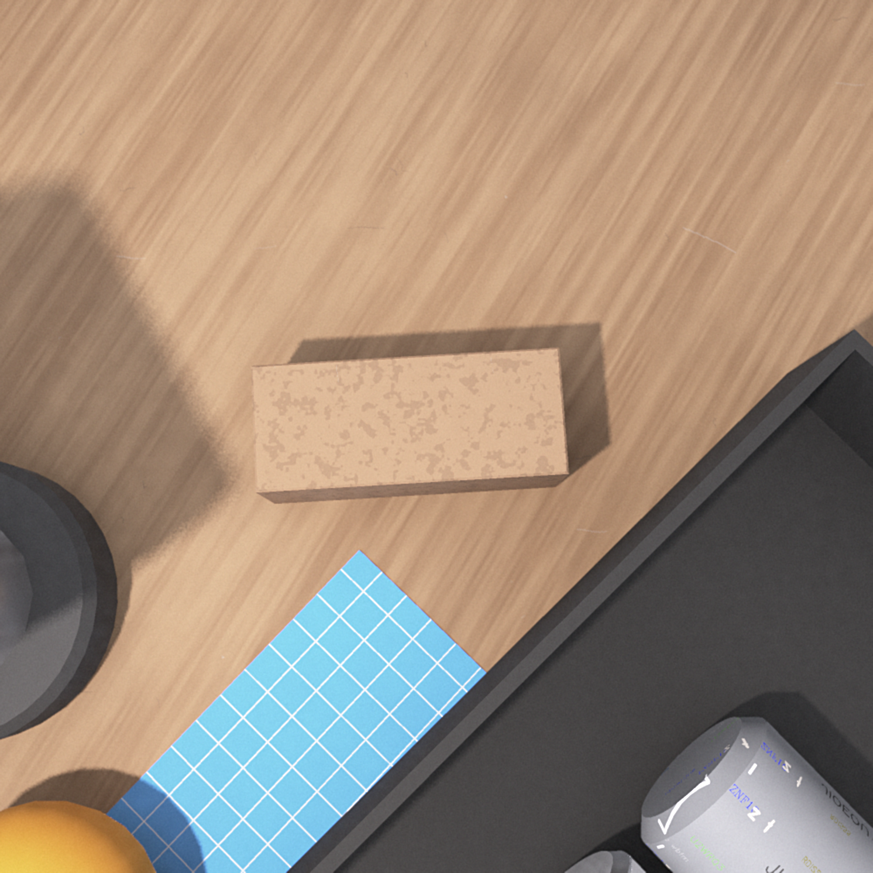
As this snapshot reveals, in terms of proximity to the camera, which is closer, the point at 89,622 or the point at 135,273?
the point at 89,622

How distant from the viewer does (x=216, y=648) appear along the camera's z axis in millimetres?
443

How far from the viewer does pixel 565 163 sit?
47.1 cm

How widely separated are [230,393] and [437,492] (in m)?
0.09

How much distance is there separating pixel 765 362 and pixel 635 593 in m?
0.11

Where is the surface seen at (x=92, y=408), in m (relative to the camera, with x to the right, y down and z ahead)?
(-0.139, -0.011, 0.457)

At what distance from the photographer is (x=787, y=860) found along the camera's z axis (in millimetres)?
368

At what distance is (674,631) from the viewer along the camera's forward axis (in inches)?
17.30

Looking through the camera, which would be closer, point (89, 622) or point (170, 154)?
point (89, 622)

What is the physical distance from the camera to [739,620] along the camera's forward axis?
44.0 centimetres

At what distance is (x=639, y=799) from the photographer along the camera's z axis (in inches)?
16.94

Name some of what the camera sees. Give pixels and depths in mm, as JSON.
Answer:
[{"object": "box", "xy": [409, 426], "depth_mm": 405}]

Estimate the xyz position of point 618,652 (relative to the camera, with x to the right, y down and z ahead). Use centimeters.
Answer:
(7.1, 8.4, 43.8)

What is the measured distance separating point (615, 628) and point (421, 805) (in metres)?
0.10

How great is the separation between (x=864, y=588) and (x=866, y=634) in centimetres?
1.7

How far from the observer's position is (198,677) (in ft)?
1.45

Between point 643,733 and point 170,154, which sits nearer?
point 643,733

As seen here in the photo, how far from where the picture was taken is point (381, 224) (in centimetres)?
46.7
